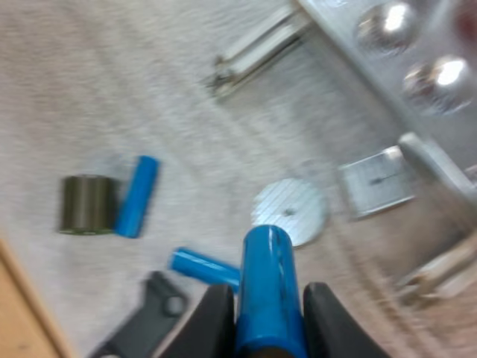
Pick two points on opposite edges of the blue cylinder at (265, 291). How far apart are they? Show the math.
Actual size ≈ 1.4 cm
Edge pixels: (239, 291), (298, 291)
Apparent size = 298 - 239 = 59 px
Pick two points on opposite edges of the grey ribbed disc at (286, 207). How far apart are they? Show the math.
Actual size ≈ 5.0 cm
Edge pixels: (260, 193), (323, 226)
Apparent size = √((323 - 260)² + (226 - 193)²) = 71 px
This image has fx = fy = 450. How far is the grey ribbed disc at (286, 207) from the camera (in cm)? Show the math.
Distance from the camera = focal length × actual size / apparent size = 450 × 5.0 / 71 = 31.7 cm
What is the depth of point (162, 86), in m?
0.385
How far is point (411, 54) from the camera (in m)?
0.303
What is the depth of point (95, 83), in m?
0.394
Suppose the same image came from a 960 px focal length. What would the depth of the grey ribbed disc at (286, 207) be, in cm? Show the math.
Distance from the camera = focal length × actual size / apparent size = 960 × 5.0 / 71 = 67.6 cm
